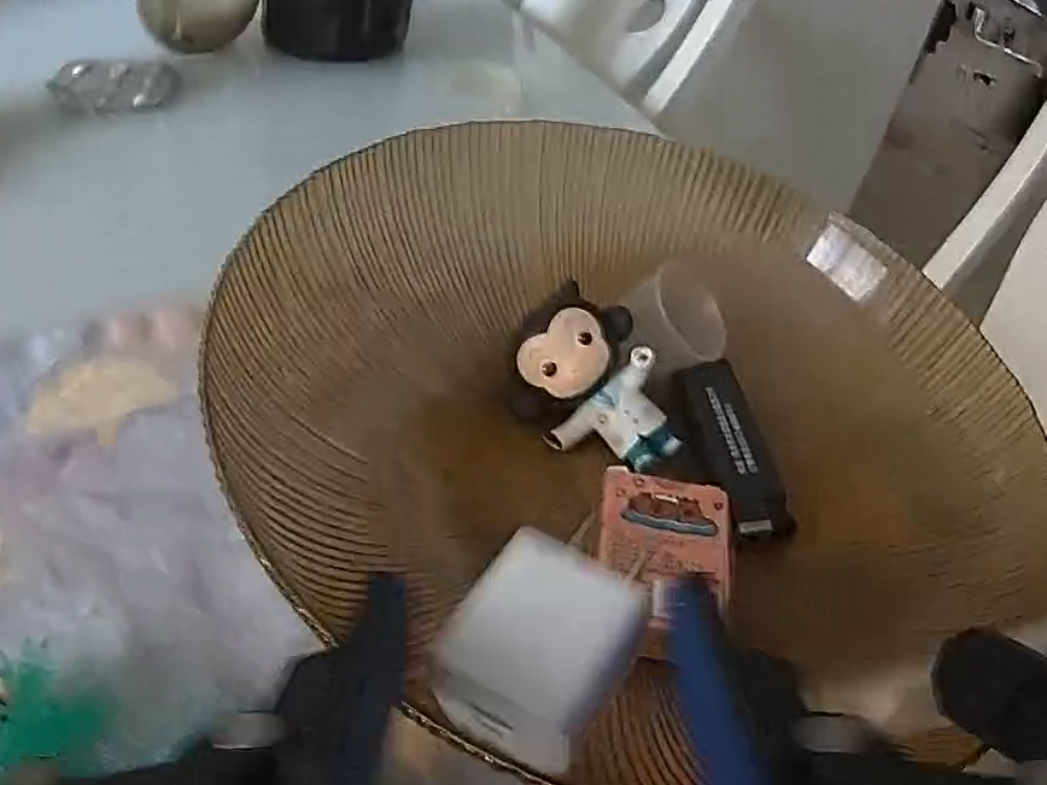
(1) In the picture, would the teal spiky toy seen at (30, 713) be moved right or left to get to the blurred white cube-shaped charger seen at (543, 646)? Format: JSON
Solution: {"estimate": "right"}
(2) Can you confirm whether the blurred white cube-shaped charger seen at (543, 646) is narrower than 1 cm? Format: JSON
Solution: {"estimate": false}
